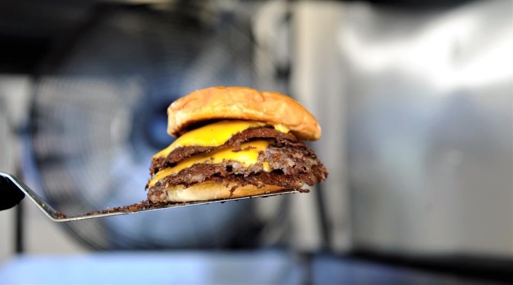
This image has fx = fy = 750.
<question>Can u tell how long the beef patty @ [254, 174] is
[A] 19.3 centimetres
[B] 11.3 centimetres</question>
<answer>B</answer>
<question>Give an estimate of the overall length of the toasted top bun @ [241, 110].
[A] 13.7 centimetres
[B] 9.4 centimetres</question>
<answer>B</answer>
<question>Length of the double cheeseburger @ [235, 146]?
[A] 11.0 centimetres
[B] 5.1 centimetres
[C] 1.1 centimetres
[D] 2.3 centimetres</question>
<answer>A</answer>
